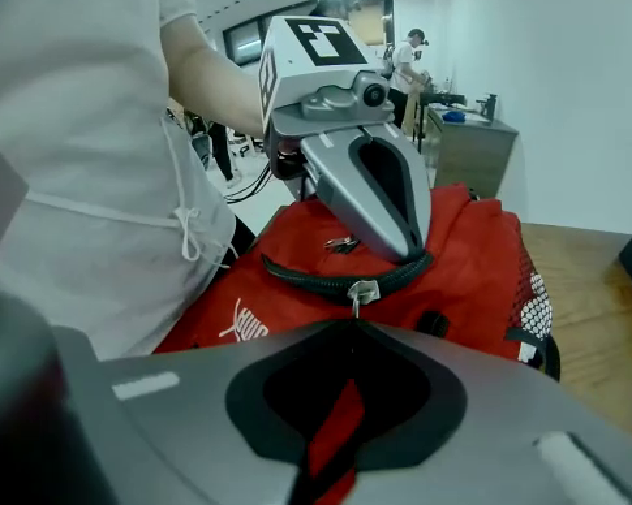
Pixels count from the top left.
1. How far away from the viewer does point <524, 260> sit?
0.113 m
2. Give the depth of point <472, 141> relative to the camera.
0.812 m
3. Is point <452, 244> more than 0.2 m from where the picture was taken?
no
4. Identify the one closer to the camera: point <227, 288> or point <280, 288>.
point <280, 288>
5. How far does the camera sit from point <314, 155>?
0.111 m
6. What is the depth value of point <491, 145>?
0.769 m
